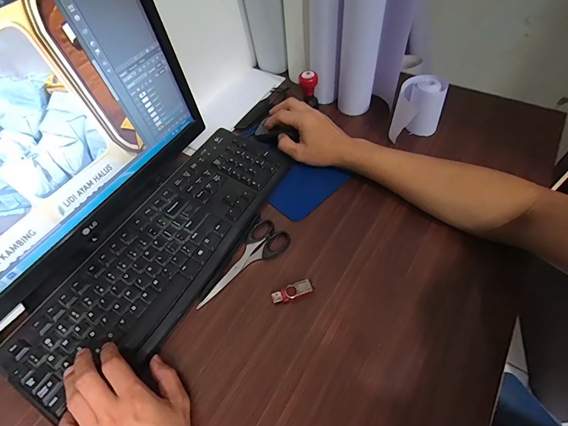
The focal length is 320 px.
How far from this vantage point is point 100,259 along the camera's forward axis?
426 mm

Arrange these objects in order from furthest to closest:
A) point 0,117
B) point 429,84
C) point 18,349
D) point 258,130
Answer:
point 258,130 → point 429,84 → point 18,349 → point 0,117

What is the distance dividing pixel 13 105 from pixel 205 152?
0.879 feet

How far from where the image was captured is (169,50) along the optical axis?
0.396 meters

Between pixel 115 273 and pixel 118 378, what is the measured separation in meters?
0.146

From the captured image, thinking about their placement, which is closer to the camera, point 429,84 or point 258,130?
point 429,84

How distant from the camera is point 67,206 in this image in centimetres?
36.3

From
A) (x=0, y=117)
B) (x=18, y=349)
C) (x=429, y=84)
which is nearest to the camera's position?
(x=0, y=117)

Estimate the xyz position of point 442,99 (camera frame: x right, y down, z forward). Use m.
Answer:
(0.251, -0.179, 0.503)

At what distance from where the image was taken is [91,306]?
0.394m

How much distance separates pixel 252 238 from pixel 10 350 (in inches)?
12.14

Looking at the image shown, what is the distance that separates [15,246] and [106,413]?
194 mm

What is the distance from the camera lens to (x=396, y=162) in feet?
1.492

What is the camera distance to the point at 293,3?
552mm

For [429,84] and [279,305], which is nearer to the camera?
[279,305]

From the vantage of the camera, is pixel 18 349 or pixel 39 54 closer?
pixel 39 54

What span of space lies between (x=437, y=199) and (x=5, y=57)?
489 millimetres

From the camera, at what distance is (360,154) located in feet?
1.572

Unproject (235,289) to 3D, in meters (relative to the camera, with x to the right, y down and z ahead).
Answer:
(-0.064, 0.100, 0.418)

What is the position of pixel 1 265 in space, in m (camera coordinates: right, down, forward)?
(-0.291, 0.054, 0.328)

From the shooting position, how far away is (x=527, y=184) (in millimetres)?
384

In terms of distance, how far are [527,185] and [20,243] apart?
1.881 ft

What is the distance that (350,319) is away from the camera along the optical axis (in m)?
0.394
